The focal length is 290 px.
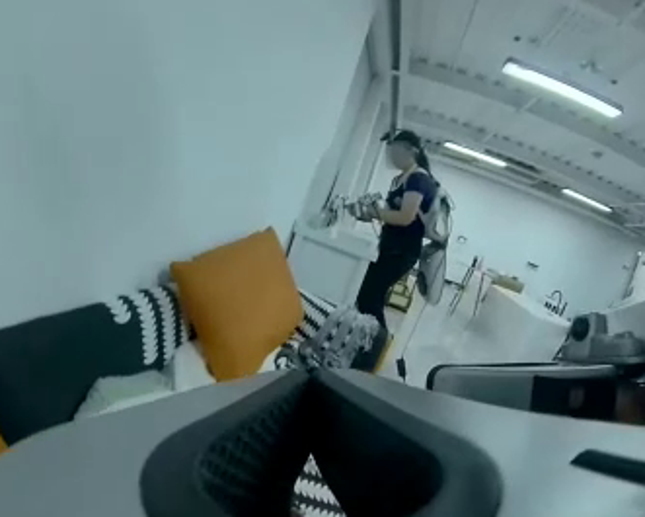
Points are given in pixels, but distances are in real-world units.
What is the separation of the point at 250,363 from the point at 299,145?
101.9 centimetres

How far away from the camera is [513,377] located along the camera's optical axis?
135 mm

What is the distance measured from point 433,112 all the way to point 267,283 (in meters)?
4.906

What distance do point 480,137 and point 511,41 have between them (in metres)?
2.602

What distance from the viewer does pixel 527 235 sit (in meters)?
5.067

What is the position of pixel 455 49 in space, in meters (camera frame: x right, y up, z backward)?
(1.480, 2.229, -2.611)

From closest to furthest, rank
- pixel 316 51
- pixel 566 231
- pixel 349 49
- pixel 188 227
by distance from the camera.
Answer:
pixel 188 227
pixel 316 51
pixel 349 49
pixel 566 231

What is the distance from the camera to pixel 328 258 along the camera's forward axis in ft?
5.713

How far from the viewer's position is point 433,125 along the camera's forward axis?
4.684m

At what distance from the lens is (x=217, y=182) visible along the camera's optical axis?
0.840 metres

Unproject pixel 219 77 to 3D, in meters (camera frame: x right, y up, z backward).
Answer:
(-0.264, 0.461, -0.645)

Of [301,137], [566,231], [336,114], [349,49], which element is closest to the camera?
[301,137]

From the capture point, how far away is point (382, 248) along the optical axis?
1.993 m

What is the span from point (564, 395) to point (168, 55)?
0.736 m

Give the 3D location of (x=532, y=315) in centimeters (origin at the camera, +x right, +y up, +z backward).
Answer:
(225.3, -65.0, -283.5)

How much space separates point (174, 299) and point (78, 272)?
283mm

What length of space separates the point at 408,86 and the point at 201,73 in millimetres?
4218

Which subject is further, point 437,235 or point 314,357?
point 437,235

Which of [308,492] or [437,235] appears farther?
[437,235]

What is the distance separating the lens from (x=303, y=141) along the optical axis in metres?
1.397

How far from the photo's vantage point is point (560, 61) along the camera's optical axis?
2.021 meters

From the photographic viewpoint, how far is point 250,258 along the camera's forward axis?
0.968 metres

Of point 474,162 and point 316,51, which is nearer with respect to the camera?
point 316,51
